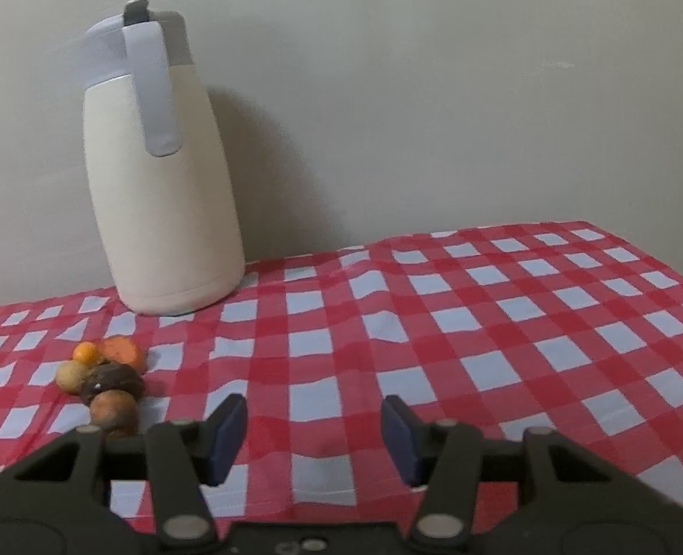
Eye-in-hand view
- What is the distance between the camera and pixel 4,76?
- ~14.2 in
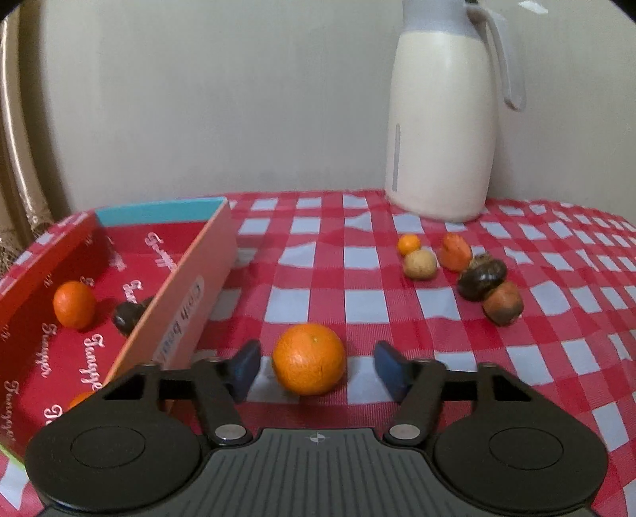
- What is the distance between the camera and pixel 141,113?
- ~14.7 in
